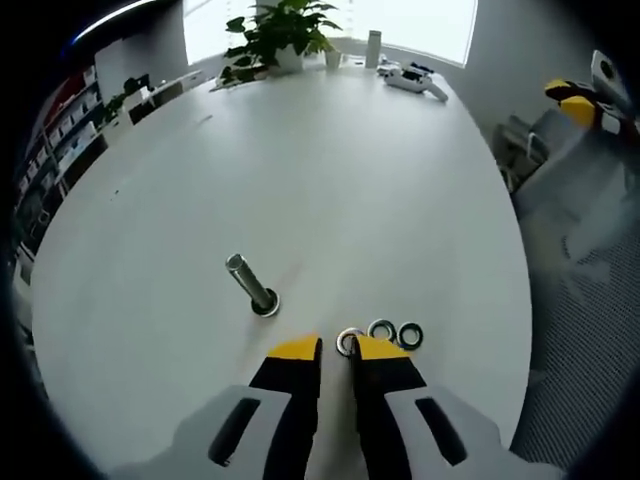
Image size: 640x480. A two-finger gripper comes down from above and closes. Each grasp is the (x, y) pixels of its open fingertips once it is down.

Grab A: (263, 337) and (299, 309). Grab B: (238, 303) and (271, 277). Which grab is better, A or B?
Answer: B

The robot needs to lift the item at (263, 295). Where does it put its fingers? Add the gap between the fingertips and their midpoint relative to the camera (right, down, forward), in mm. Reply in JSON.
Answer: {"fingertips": [[229, 328], [278, 252]], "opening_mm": 54, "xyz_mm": [-45, 26, 112]}

